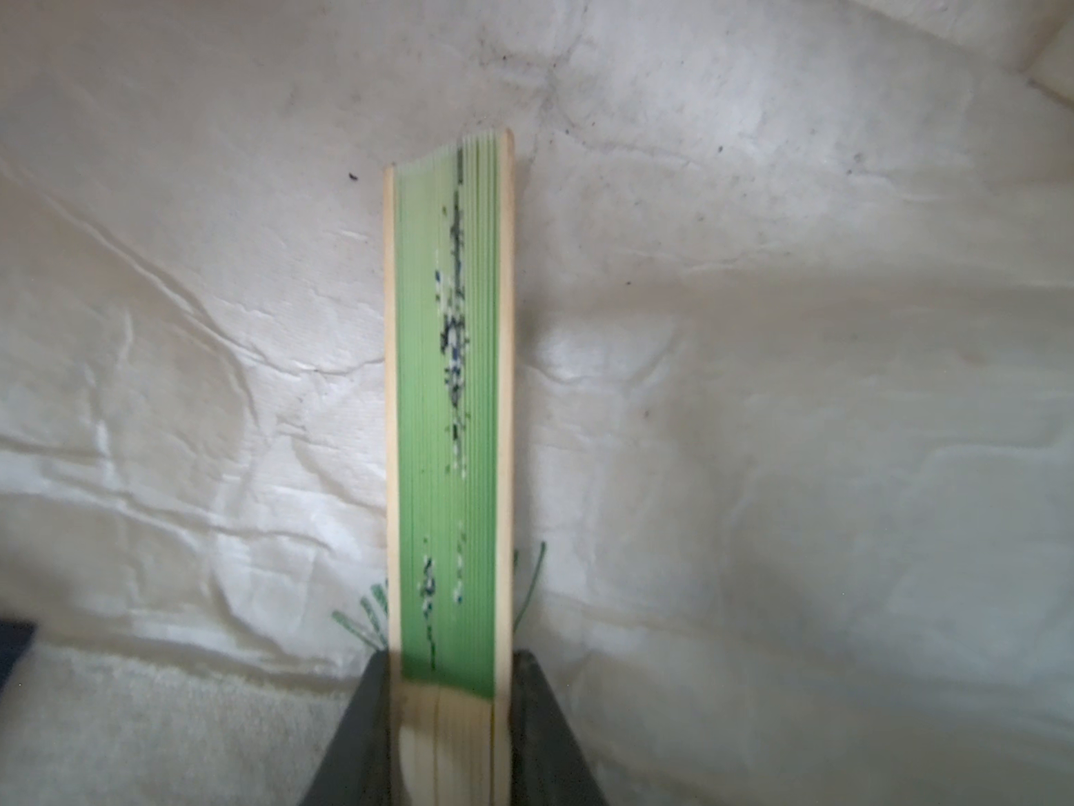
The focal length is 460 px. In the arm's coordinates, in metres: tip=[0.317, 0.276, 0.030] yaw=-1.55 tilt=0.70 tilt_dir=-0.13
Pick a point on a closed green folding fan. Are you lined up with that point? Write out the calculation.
Closed green folding fan: pixel (448, 401)
Where the gripper would land, going straight down: (472, 679)
Offset right in the picture ≈ -0.006 m
Offset up in the picture ≈ 0.051 m
Picture right, in the arm's axes = (cos(yaw), sin(yaw)) = (cos(-1.55), sin(-1.55)) = (0.021, -1.000)
Picture up, in the arm's axes = (-sin(yaw), cos(yaw)) = (1.000, 0.021)
Move = offset right × picture right + offset up × picture up = -0.006 × (0.021, -1.000) + 0.051 × (1.000, 0.021) = (0.051, 0.007) m
Target = tip + move = (0.317, 0.276) + (0.051, 0.007) = (0.368, 0.283) m
Length of the move = √(0.051² + 0.007²) = 0.051 m
Lined up (within 0.02 m)? 0.051 ≥ 0.02, so no
